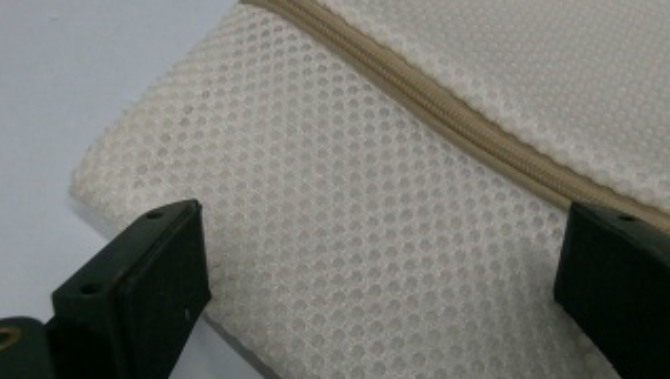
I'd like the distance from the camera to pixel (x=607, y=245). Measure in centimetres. Approximately 8.2 cm
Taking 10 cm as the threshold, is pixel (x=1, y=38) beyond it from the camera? Yes
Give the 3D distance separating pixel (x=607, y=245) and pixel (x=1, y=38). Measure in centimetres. Approximately 21.3 cm
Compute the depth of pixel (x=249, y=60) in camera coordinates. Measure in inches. Approximately 6.2 in
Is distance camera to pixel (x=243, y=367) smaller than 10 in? Yes
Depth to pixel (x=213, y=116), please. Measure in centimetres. Approximately 14.4 cm
